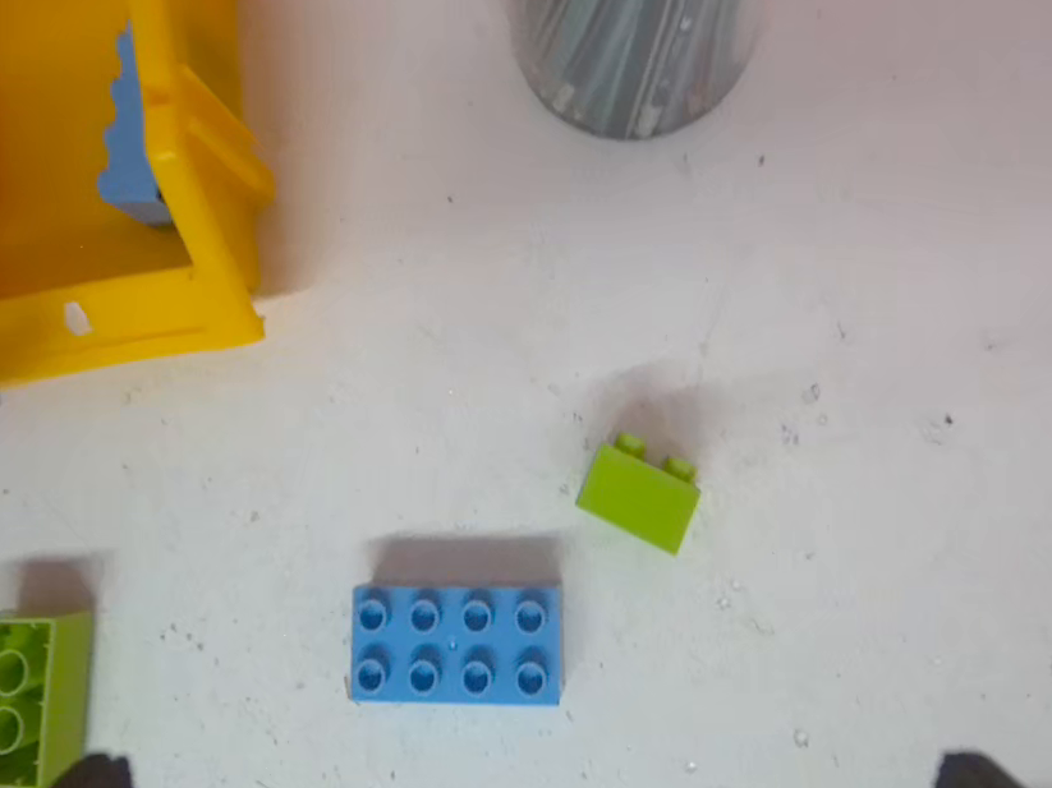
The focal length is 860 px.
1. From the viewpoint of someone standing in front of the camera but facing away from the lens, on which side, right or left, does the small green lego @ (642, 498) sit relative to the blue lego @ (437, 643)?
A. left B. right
B
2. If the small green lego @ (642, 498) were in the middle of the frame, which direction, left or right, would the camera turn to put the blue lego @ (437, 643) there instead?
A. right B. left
B
